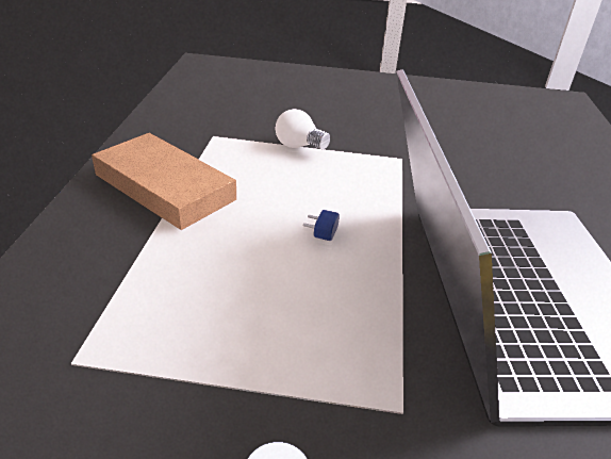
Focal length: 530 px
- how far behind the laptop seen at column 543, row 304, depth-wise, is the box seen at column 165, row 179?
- Looks like 4.6 inches.
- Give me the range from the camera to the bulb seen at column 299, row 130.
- Close to 31.0 inches.
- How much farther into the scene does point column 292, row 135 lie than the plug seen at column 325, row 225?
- by 6.3 inches
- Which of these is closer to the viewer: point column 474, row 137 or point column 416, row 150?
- Point column 416, row 150.
